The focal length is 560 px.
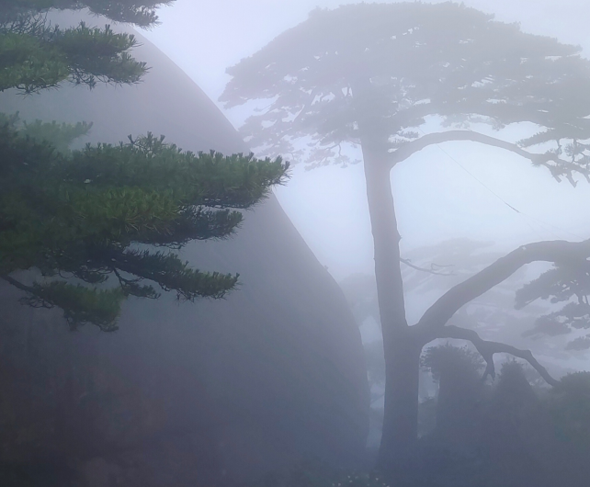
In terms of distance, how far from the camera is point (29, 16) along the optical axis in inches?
282

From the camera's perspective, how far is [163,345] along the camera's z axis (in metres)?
12.3

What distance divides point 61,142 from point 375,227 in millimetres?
9901

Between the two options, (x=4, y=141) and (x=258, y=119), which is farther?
(x=258, y=119)

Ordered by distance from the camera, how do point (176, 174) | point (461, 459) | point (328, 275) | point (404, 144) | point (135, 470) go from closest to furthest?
point (176, 174)
point (135, 470)
point (461, 459)
point (404, 144)
point (328, 275)

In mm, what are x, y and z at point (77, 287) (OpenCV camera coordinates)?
(-2275, 478, 6326)

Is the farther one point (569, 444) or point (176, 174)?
point (569, 444)

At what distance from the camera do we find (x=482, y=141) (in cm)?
1605

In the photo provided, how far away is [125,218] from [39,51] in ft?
7.29

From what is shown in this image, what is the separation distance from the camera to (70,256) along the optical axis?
560 centimetres

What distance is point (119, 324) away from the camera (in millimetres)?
11864

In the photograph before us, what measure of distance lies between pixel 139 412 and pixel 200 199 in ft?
22.3

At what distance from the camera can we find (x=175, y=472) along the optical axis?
36.9 ft

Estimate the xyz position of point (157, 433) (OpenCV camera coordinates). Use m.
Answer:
(-2.69, 3.81, 11.51)

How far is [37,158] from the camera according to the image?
21.0 feet

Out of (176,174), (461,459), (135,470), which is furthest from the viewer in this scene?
(461,459)

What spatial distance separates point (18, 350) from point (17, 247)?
479 centimetres

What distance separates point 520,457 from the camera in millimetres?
12698

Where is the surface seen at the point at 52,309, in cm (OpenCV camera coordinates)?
(-414, 116, 1036)

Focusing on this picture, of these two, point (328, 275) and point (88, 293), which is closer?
point (88, 293)

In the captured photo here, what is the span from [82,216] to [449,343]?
13.9 m

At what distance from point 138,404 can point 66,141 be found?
5688 millimetres

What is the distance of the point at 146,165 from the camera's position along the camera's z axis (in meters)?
6.03
